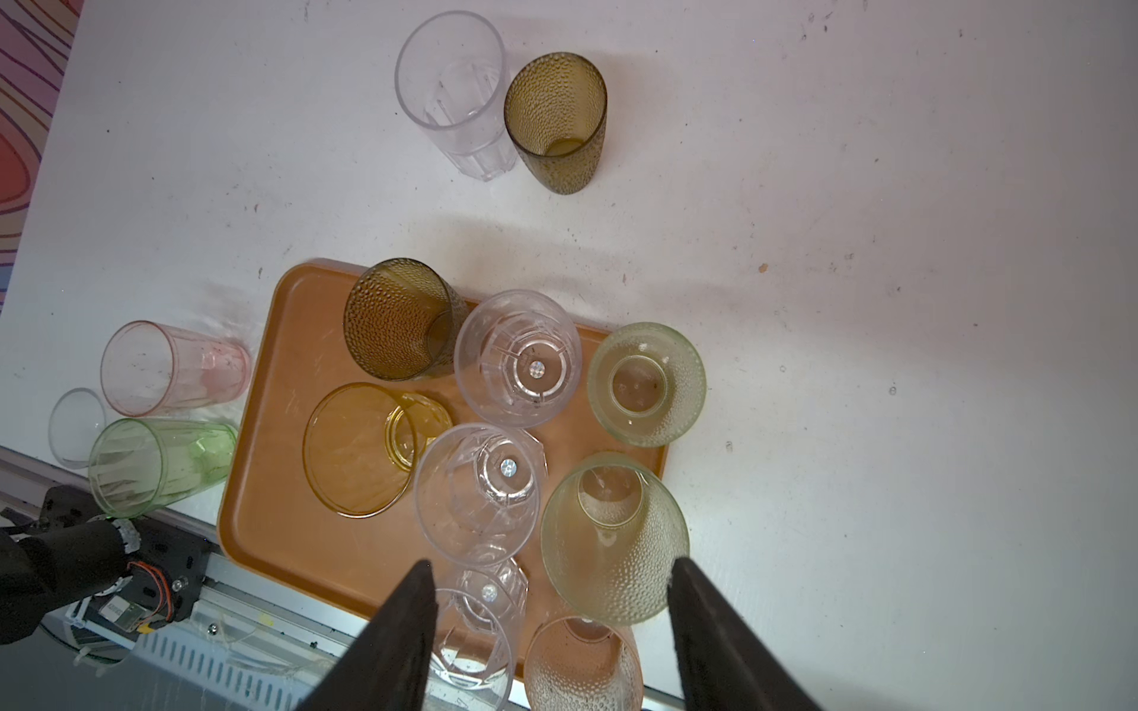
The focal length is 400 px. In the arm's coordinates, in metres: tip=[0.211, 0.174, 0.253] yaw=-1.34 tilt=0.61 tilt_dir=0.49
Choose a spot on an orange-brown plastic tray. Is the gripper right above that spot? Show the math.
Orange-brown plastic tray: at (333, 556)
Spot straight below the gripper: (594, 455)
Offset right in the picture ≈ -0.234 m
Offset up in the picture ≈ -0.087 m
Picture right, in the arm's axes = (cos(yaw), sin(yaw)) = (cos(-1.34), sin(-1.34)) = (0.229, -0.973)
Picture up, in the arm's axes = (-sin(yaw), cos(yaw)) = (0.973, 0.229)
Move = offset right × picture right + offset up × picture up = -0.234 × (0.229, -0.973) + (-0.087) × (0.973, 0.229) = (-0.138, 0.208) m
New position = tip + move = (0.211, 0.174) + (-0.138, 0.208) = (0.073, 0.382) m
Length of the move = √((-0.138)² + 0.208²) = 0.250 m
Lined up (within 0.02 m)? 0.250 ≥ 0.02, so no
